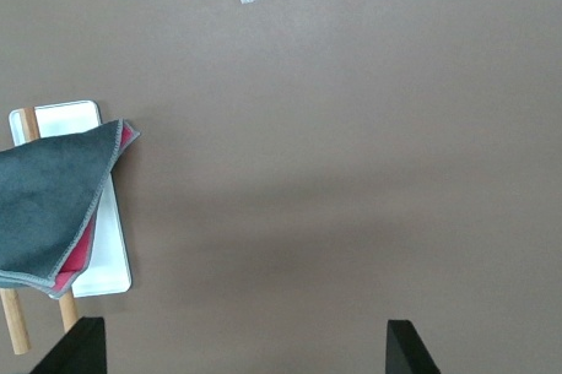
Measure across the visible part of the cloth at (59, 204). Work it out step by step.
Real size ~ 14.1 cm
Edge pixels: (44, 138), (77, 275)
Size in pixels = sqrt((77 - 44)**2 + (275 - 138)**2) = 141 px
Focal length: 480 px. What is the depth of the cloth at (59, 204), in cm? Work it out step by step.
Depth = focal length * real size / size in pixels = 480 * 14.1 / 141 = 48.0 cm
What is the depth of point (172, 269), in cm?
58.9
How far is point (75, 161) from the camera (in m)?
0.48
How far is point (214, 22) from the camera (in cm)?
54.3
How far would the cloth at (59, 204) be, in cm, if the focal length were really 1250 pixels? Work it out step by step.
Depth = focal length * real size / size in pixels = 1250 * 14.1 / 141 = 125.0 cm
